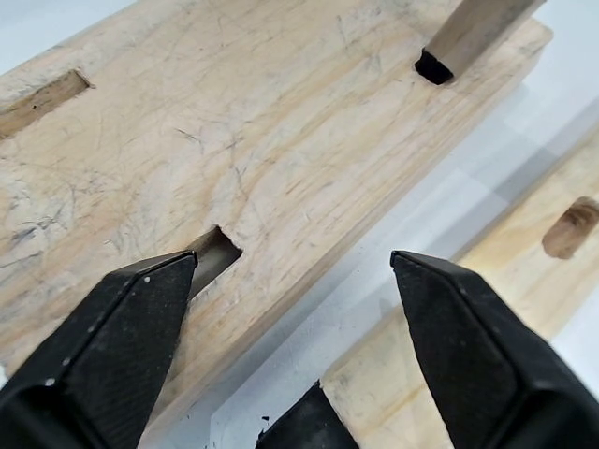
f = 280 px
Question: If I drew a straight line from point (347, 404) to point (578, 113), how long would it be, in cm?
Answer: From point (347, 404) to point (578, 113) it is 18.7 cm.

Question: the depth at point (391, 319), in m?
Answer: Relative to the camera, point (391, 319) sits at a depth of 0.103 m.

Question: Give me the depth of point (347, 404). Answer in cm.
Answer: Relative to the camera, point (347, 404) sits at a depth of 9.1 cm.

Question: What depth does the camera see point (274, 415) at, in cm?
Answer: The z-distance from the camera to point (274, 415) is 10.5 cm.

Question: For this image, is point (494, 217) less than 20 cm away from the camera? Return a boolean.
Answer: True

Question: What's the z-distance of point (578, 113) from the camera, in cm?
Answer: From the lens, point (578, 113) is about 14.7 cm away.

